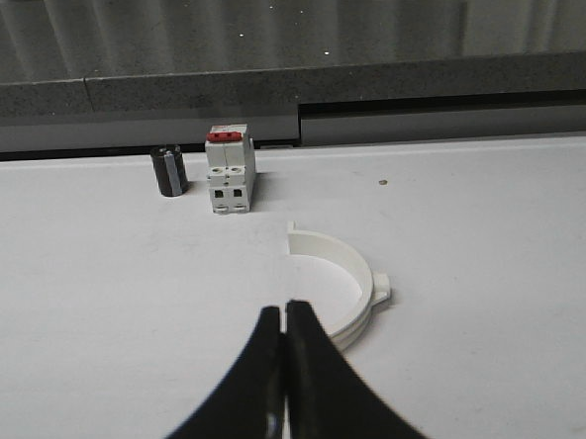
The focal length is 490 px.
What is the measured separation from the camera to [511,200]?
44.9 centimetres

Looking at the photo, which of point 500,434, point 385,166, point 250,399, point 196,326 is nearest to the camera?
point 250,399

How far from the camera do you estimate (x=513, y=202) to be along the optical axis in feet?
1.468

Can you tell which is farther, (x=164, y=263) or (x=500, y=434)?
(x=164, y=263)

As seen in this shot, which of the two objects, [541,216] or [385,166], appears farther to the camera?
[385,166]

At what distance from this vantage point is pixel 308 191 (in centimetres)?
48.7

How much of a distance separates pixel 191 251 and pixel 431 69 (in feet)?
0.991

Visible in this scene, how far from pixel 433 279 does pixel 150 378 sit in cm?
21.1

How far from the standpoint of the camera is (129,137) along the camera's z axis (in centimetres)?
57.6

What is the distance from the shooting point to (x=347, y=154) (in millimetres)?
548

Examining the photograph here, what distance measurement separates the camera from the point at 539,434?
0.263 meters

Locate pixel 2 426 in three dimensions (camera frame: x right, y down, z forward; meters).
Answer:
(-0.171, 0.122, 0.288)

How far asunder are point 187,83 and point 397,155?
24.1 centimetres

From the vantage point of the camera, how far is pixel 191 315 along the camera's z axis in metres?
0.353

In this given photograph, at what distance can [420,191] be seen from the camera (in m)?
0.472

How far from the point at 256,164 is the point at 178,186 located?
0.309 ft

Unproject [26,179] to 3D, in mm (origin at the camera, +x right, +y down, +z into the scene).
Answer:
(-304, -46, 551)

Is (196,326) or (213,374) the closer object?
(213,374)

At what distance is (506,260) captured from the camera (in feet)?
1.250

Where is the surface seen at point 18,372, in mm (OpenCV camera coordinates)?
(-180, 100, 321)

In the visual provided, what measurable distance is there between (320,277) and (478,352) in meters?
0.123

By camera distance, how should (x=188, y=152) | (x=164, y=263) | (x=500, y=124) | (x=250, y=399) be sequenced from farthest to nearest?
(x=188, y=152), (x=500, y=124), (x=164, y=263), (x=250, y=399)

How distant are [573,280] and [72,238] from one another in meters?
0.413
